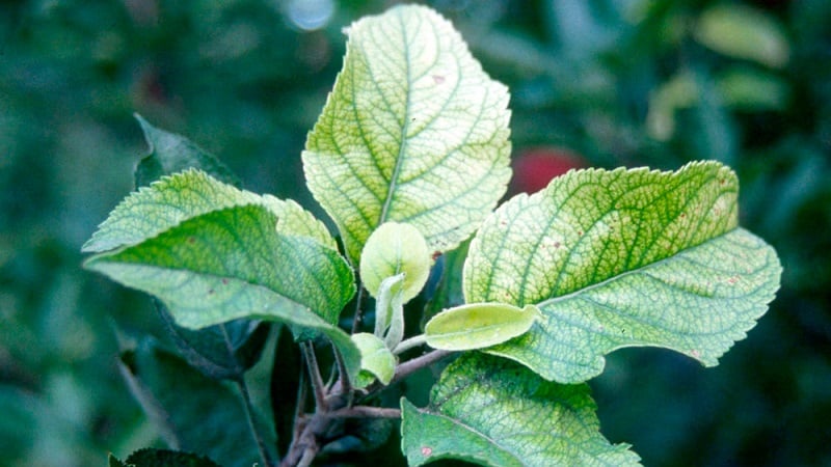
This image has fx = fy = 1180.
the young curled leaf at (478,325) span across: 0.01 metres
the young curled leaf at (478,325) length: 0.03 metres
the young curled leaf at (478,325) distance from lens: 0.27 metres
